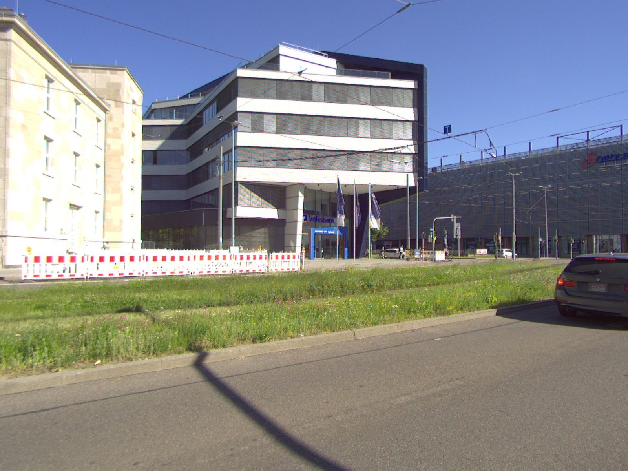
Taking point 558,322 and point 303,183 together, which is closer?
point 558,322

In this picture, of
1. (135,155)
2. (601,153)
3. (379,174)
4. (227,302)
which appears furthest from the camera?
(601,153)

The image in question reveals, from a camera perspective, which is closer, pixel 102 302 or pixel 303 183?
pixel 102 302

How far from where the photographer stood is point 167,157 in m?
64.4

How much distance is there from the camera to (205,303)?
827cm

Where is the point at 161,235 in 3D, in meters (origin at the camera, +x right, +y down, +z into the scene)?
(-19.84, 0.01, 49.29)

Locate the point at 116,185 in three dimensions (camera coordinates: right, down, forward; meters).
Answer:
(-16.12, -3.93, 30.74)

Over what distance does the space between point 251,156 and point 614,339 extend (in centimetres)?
3850

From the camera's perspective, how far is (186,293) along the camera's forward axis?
9271 mm

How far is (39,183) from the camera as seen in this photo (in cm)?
2151

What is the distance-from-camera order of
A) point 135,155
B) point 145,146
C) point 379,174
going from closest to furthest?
point 135,155 < point 379,174 < point 145,146

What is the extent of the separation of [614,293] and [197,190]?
4977 centimetres

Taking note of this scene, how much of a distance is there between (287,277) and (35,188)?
59.7 feet

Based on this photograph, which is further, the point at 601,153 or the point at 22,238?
the point at 601,153

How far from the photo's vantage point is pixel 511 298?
10.2m

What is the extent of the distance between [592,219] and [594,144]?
1482 cm

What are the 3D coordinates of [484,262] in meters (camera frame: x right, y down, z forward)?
(9.84, 1.50, 22.88)

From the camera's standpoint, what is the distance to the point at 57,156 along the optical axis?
77.2 feet

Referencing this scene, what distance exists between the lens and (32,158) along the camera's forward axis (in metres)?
20.8

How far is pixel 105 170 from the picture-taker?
3065cm

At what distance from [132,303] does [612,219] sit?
96203 millimetres

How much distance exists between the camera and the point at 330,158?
43.6 meters

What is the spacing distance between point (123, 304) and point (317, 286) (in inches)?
224
